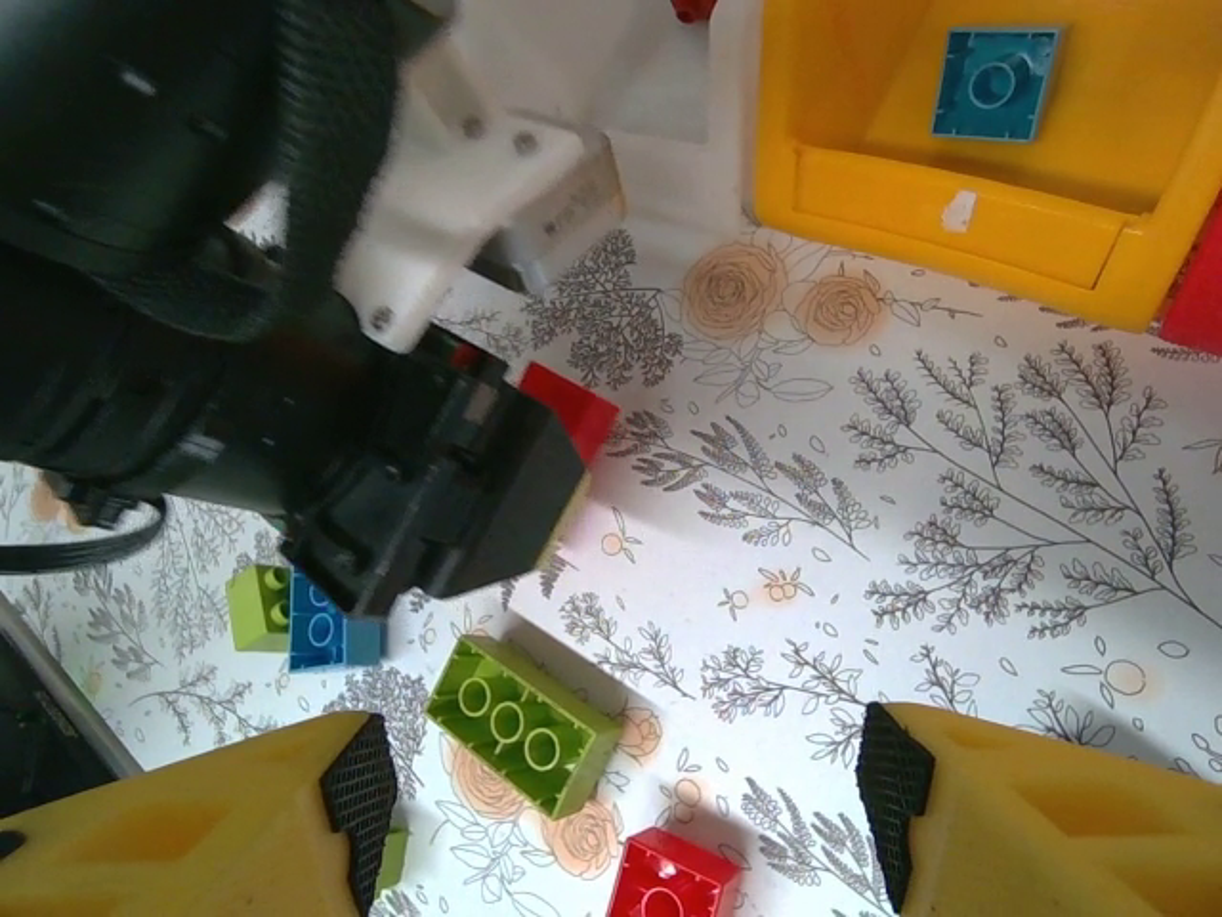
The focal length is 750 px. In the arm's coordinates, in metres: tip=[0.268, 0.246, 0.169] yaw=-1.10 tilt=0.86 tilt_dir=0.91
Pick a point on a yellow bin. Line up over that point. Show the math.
Yellow bin: at (1079, 220)
Where the gripper would land: (846, 717)
Gap right in the image ~ 0.080 m
Gap up in the image ~ 0.120 m
Image right, in the arm's axes = (cos(yaw), sin(yaw)) = (cos(-1.10), sin(-1.10)) = (0.454, -0.891)
Image up, in the arm's axes = (-sin(yaw), cos(yaw)) = (0.891, 0.454)
Move = gap right * image right + gap up * image up = 0.080 * (0.454, -0.891) + 0.120 * (0.891, 0.454) = (0.143, -0.017) m
Target = tip + move = (0.268, 0.246) + (0.143, -0.017) = (0.411, 0.229) m
Length of the move = sqrt(0.143**2 + (-0.017)**2) = 0.144 m
Already lined up (within 0.02 m)? 0.144 >= 0.02, so no
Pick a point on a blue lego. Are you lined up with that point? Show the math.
Blue lego: at (995, 67)
Where the gripper would land: (846, 717)
Gap right in the image ~ 0.072 m
Gap up in the image ~ 0.190 m
Image right, in the arm's axes = (cos(yaw), sin(yaw)) = (cos(-1.10), sin(-1.10)) = (0.454, -0.891)
Image up, in the arm's axes = (-sin(yaw), cos(yaw)) = (0.891, 0.454)
Move = gap right * image right + gap up * image up = 0.072 * (0.454, -0.891) + 0.190 * (0.891, 0.454) = (0.202, 0.022) m
Target = tip + move = (0.268, 0.246) + (0.202, 0.022) = (0.470, 0.268) m
Length of the move = sqrt(0.202**2 + 0.022**2) = 0.203 m
Lined up (within 0.02 m)? 0.203 >= 0.02, so no
